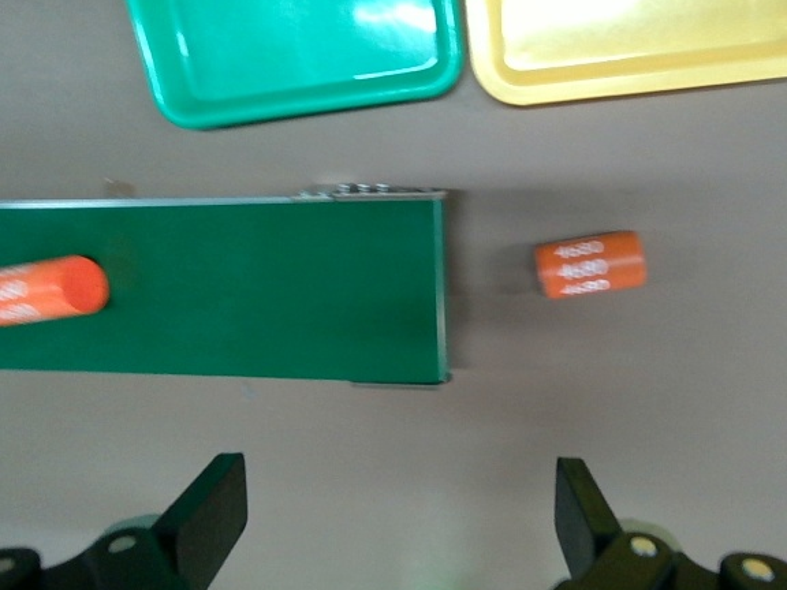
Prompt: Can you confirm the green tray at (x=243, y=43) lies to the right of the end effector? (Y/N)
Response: N

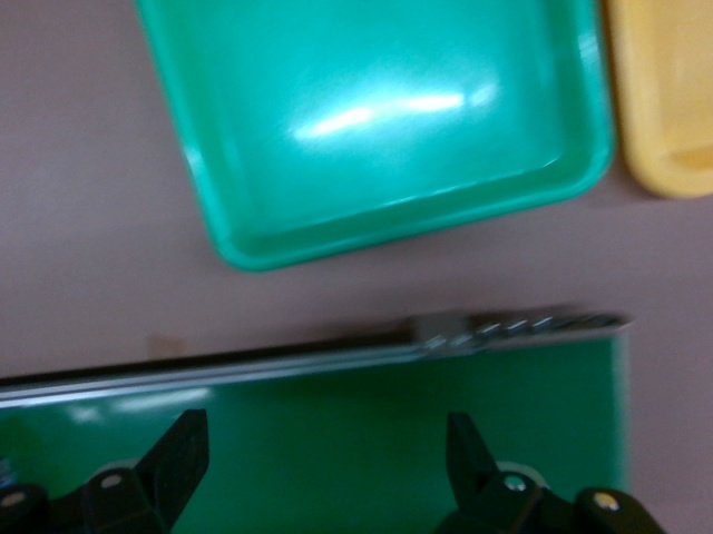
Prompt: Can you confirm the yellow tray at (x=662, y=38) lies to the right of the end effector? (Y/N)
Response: Y

